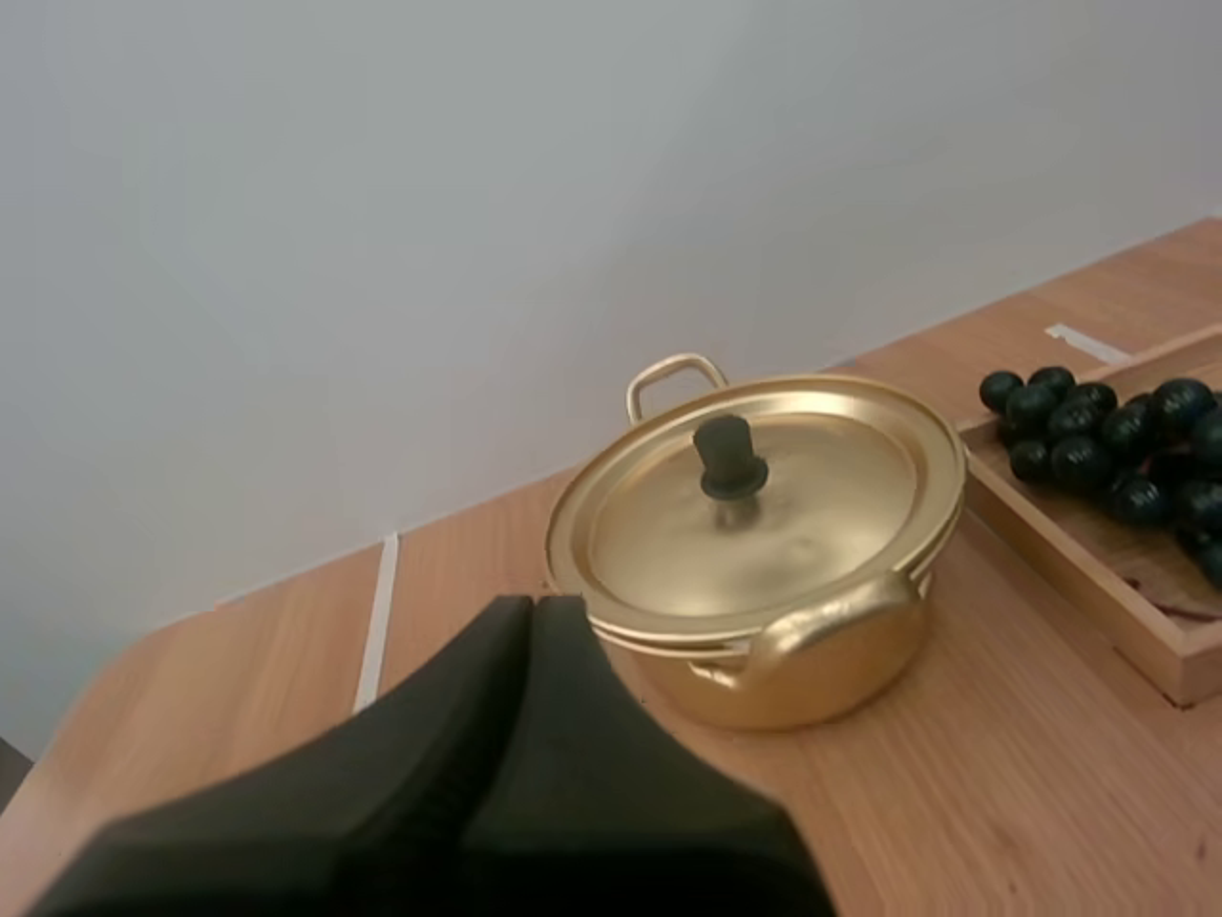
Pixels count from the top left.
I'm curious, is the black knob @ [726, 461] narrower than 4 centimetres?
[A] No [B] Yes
B

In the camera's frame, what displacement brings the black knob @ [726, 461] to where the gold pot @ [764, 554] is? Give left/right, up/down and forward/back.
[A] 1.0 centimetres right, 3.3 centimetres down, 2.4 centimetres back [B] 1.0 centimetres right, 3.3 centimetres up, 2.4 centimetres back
A

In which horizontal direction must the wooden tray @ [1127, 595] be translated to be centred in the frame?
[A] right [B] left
B

